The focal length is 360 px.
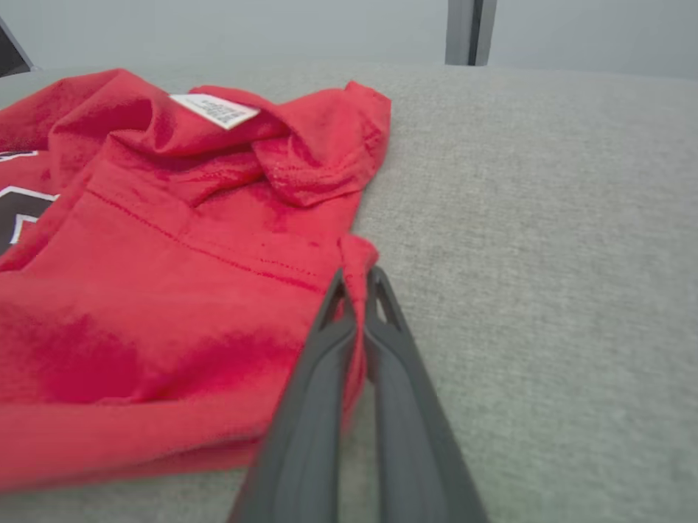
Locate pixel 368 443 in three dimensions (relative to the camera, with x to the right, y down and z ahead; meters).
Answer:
(0.005, 0.051, 0.101)

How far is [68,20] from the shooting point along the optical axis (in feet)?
2.327

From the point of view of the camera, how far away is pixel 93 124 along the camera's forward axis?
0.175 metres

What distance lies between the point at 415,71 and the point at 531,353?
0.234 metres

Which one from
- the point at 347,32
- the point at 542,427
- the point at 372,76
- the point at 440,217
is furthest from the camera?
the point at 347,32

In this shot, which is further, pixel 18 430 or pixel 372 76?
pixel 372 76

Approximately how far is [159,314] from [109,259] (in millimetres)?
46

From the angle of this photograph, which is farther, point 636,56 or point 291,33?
point 291,33

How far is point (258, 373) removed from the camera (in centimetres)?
11.0

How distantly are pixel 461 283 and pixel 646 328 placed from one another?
60mm

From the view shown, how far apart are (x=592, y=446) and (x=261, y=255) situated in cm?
12.1

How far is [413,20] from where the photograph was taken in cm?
50.3

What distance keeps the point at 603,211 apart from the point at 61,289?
0.201 m

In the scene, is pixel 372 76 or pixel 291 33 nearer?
pixel 372 76

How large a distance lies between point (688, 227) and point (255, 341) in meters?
0.169

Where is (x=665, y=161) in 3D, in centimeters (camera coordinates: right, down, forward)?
(15.2, -4.8, 16.1)

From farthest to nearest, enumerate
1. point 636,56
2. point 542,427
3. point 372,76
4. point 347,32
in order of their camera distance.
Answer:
point 347,32
point 636,56
point 372,76
point 542,427

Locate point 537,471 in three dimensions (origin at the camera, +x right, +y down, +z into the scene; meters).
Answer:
(0.049, 0.055, 0.091)

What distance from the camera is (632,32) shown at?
0.419 metres

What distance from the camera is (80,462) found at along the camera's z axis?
96 millimetres

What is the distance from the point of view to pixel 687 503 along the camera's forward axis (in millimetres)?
81

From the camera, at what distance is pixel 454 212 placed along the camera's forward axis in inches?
6.00

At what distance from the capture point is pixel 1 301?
0.112 m
